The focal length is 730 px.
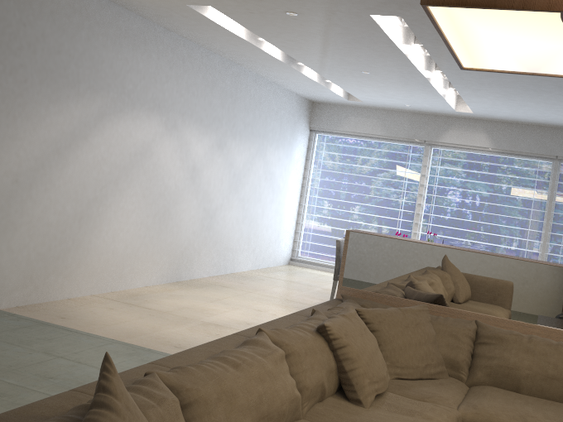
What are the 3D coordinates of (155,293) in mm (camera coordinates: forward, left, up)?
(6980, 1200, -780)

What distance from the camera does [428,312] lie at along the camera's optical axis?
3734mm

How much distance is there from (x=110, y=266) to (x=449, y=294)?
11.8 feet

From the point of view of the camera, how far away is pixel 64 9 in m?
5.45

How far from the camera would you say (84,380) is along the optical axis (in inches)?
158

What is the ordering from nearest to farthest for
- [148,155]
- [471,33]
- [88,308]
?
[471,33] < [88,308] < [148,155]

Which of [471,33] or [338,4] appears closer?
[471,33]

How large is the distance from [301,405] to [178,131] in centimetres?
504

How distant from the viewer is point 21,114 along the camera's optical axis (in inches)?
205

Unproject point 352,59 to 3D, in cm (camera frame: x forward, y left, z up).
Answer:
(703, -68, 147)

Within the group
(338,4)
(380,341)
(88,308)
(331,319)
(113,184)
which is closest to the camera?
(331,319)

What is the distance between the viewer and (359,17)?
209 inches

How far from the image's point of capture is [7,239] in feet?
17.4

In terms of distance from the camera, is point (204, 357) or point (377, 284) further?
point (377, 284)

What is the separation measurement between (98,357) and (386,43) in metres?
3.42

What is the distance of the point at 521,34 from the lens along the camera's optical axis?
2.73 metres

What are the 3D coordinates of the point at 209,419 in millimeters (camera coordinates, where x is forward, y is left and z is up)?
(2025, 198, -569)

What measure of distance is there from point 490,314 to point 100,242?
12.0ft

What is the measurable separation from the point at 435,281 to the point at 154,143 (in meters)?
3.74

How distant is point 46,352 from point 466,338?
2.45 m

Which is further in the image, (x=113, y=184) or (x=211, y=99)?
(x=211, y=99)

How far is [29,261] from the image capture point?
5.57 metres

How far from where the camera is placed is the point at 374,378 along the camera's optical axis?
303 centimetres
